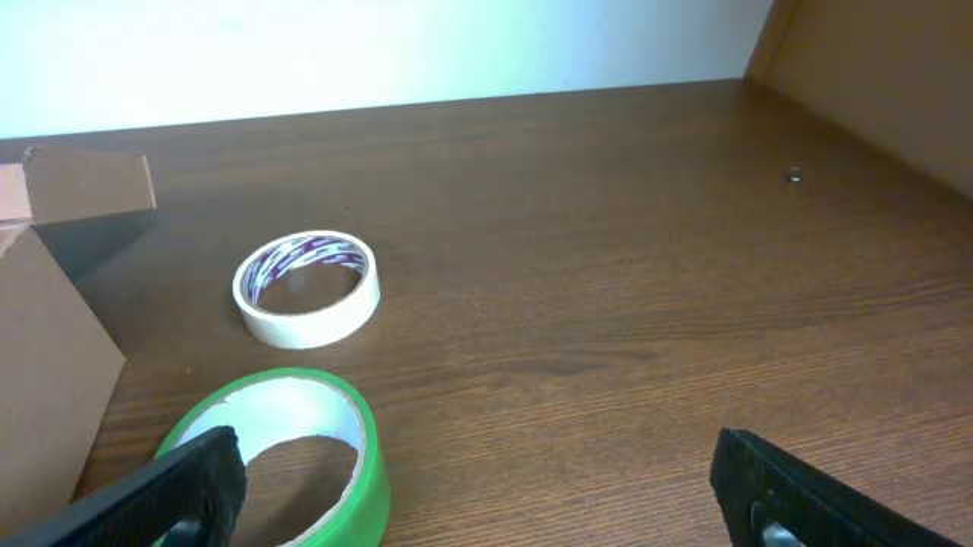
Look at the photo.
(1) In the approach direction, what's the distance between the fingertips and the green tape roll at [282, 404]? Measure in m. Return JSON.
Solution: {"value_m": 0.116}
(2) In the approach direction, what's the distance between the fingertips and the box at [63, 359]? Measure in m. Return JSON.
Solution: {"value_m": 0.132}
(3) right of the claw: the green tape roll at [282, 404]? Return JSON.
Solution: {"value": false}
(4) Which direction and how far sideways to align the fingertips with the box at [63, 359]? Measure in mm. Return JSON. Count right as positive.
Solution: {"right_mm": -212}
